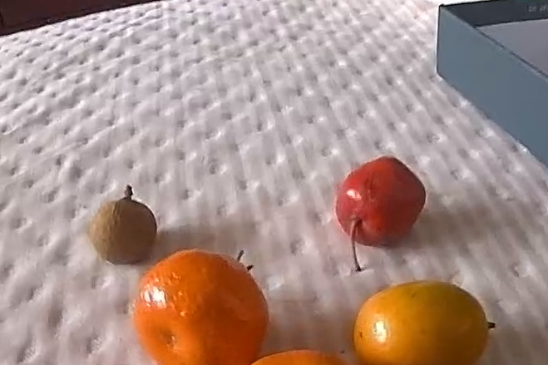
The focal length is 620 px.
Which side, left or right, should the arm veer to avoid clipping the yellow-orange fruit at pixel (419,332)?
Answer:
Left.
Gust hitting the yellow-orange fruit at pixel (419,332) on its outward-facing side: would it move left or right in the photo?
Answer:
Left.
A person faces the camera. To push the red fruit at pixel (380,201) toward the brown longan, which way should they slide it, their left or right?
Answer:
Right.
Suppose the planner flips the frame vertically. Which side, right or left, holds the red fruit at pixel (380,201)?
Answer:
Right.
